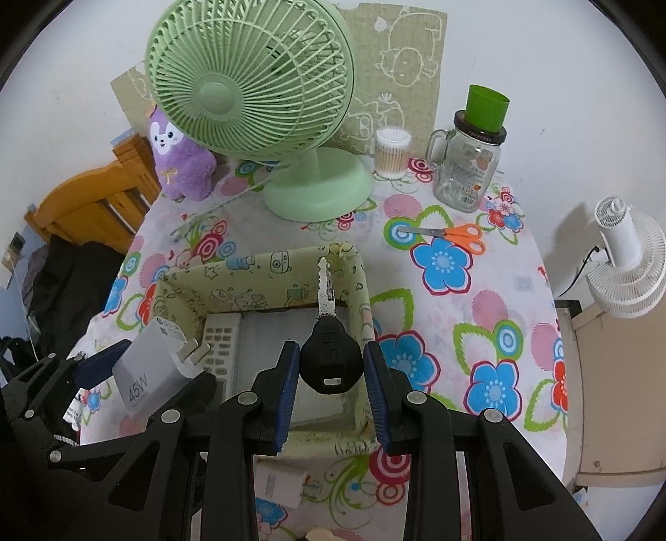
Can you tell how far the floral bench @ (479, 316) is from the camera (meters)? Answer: 0.267 m
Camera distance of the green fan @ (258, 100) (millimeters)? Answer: 161 mm
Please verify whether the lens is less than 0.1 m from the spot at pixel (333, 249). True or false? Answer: False
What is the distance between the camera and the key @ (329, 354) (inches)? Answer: 4.8 in
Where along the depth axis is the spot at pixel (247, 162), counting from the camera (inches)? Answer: 17.7 in
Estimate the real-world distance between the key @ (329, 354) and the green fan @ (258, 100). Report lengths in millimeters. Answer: 194 mm
